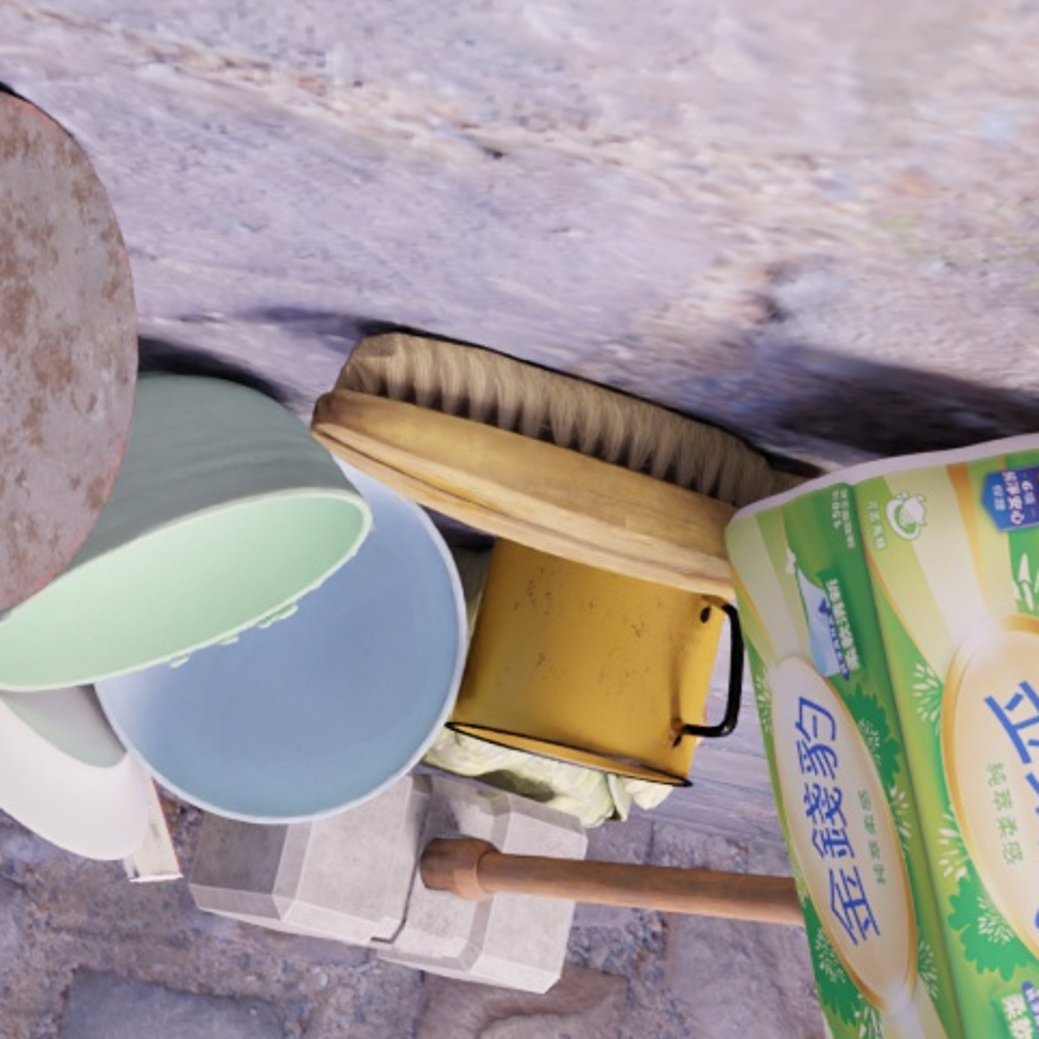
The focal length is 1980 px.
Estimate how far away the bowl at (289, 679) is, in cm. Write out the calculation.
Edge pixels: (160, 785), (443, 536)
Real span ≈ 15.4 cm
Span in pixels = √((443 − 160)² + (785 − 536)²) = 377 px
Depth = focal length × real span ÷ span in pixels = 1980 × 15.4 ÷ 377 = 80.9 cm
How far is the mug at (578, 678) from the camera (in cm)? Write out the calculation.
Edge pixels: (471, 634), (739, 703)
Real span ≈ 10.9 cm
Span in pixels = √((739 − 471)² + (703 − 634)²) = 277 px
Depth = focal length × real span ÷ span in pixels = 1980 × 10.9 ÷ 277 = 77.9 cm
